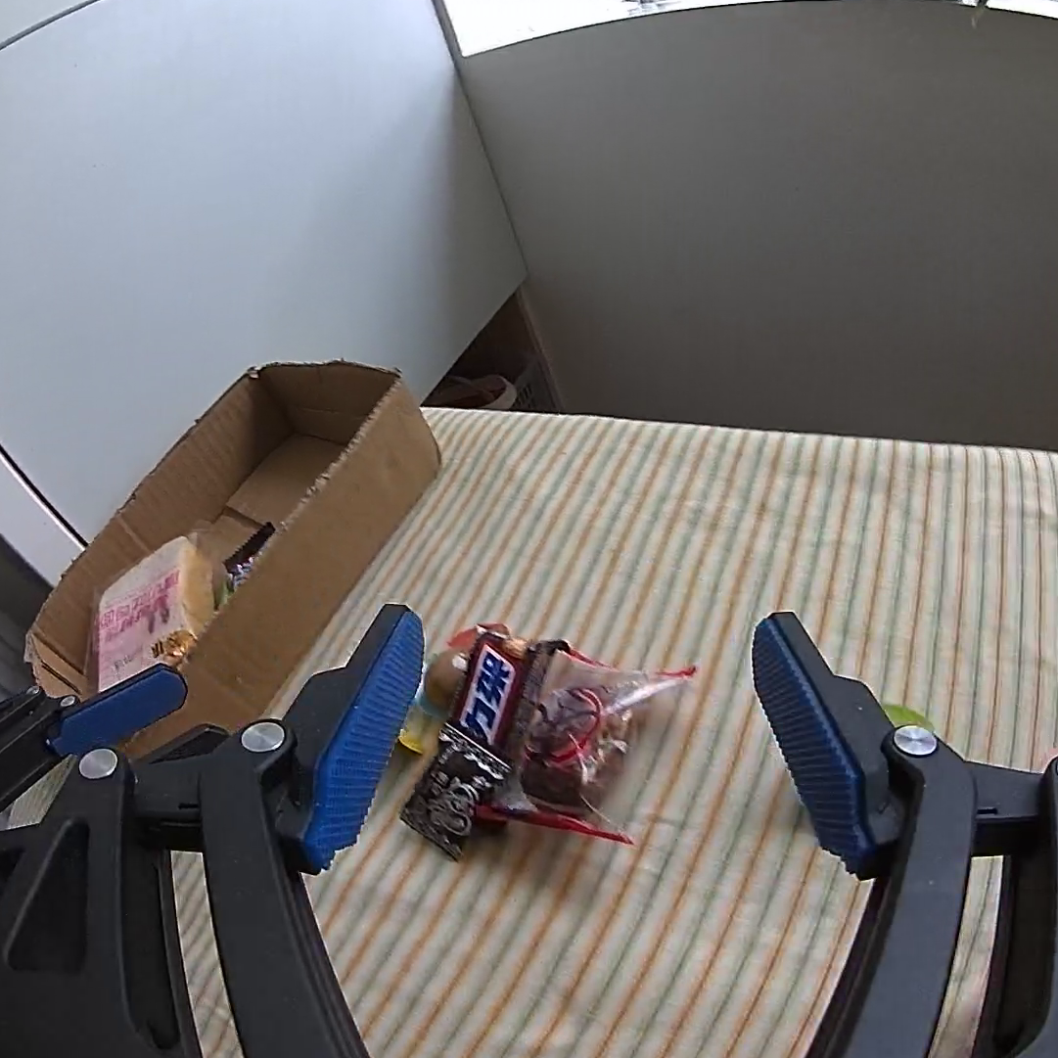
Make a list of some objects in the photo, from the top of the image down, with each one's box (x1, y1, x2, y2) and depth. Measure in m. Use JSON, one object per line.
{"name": "cardboard box", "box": [26, 362, 439, 755], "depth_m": 0.373}
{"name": "pink bread package", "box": [95, 536, 215, 691], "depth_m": 0.242}
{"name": "Snickers candy bar", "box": [448, 632, 553, 760], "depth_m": 0.203}
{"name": "clear plastic snack bag", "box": [478, 652, 694, 843], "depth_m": 0.175}
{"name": "black snack packet", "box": [400, 724, 511, 860], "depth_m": 0.185}

